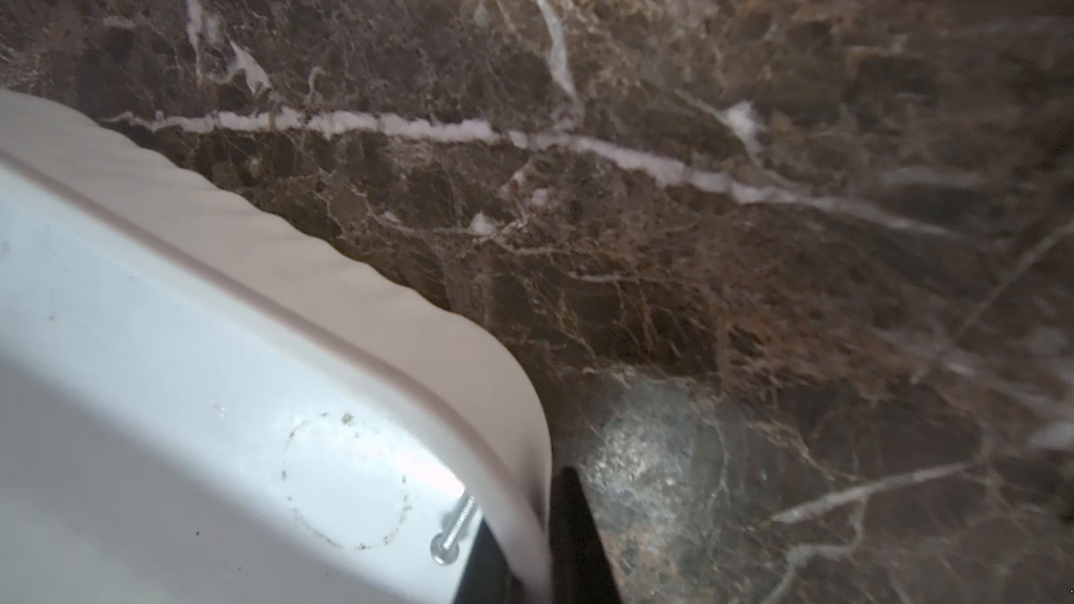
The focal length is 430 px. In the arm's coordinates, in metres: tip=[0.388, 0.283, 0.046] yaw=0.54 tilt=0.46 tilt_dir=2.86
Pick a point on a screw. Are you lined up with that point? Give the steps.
Screw: at (444, 548)
Where the gripper would land: (567, 419)
Offset right in the image ≈ -0.040 m
Offset up in the image ≈ -0.047 m
Image right, in the arm's axes = (cos(yaw), sin(yaw)) = (cos(0.54), sin(0.54)) = (0.858, 0.514)
Image up, in the arm's axes = (-sin(yaw), cos(yaw)) = (-0.514, 0.858)
Move = offset right * image right + offset up * image up = -0.040 * (0.858, 0.514) + (-0.047) * (-0.514, 0.858) = (-0.010, -0.061) m
New position = tip + move = (0.388, 0.283) + (-0.010, -0.061) = (0.378, 0.222) m
Distance to move = sqrt((-0.010)^2 + (-0.061)^2) = 0.062 m
Lined up (within 0.02 m)? 0.062 >= 0.02, so no
